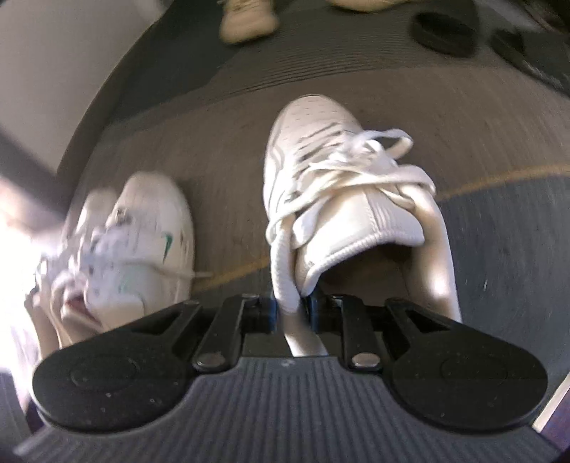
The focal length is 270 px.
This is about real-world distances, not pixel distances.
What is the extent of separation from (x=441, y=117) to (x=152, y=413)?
0.36 meters

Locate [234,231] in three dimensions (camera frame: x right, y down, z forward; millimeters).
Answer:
(-61, 9, 285)

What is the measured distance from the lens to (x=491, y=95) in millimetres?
264

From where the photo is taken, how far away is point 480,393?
0.04m

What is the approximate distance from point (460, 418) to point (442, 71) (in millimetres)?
424

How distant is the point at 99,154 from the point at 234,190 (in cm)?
38.3

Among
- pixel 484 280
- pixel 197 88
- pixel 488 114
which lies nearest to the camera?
pixel 484 280

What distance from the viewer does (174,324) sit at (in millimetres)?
72

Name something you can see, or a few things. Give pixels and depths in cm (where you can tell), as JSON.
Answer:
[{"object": "white laced sneaker", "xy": [321, 185]}, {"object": "mat", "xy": [463, 125], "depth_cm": 26.0}]

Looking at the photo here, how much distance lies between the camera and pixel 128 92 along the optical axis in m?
0.52

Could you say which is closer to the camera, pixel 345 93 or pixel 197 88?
pixel 345 93

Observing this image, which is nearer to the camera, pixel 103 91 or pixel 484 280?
pixel 484 280

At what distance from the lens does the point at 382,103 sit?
30.2cm

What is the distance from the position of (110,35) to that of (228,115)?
51.5 cm

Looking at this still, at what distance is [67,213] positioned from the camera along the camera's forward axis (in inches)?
14.76

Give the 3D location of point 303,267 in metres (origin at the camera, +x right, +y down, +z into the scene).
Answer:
(0.005, 0.018, 0.108)

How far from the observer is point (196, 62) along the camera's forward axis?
0.48 meters

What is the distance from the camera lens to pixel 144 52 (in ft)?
1.87
